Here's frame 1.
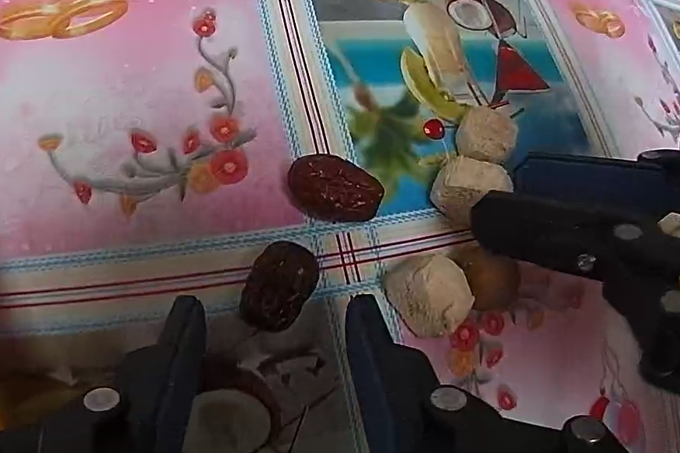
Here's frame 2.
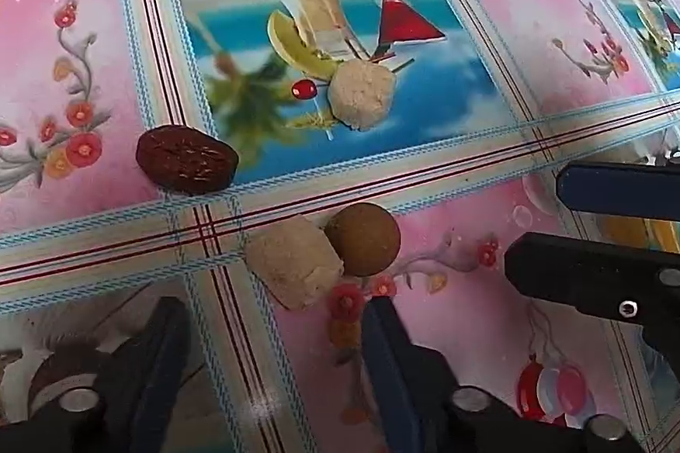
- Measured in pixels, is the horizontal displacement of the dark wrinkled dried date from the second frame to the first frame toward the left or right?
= right
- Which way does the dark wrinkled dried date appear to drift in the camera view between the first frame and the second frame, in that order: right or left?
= left
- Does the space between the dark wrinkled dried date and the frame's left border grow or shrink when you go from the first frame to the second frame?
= shrink
